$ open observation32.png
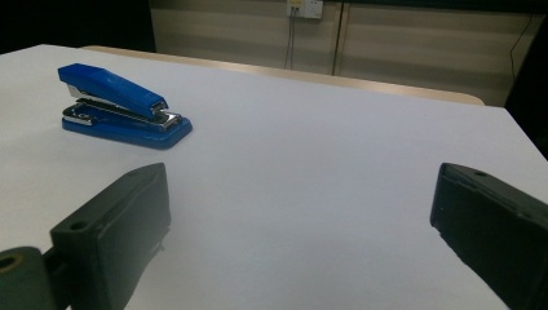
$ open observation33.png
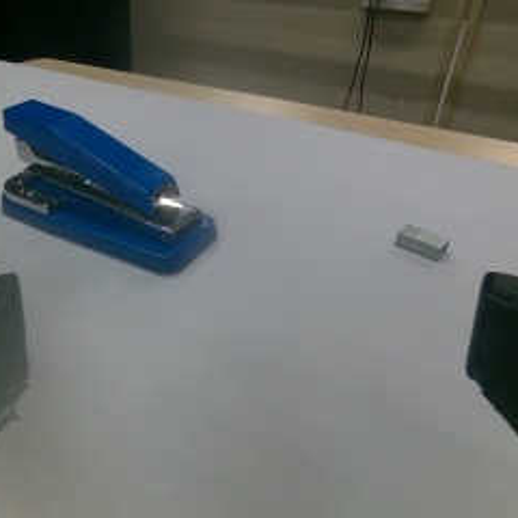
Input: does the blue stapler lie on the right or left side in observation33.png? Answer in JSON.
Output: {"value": "left"}
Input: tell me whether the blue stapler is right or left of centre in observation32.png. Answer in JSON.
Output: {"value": "left"}
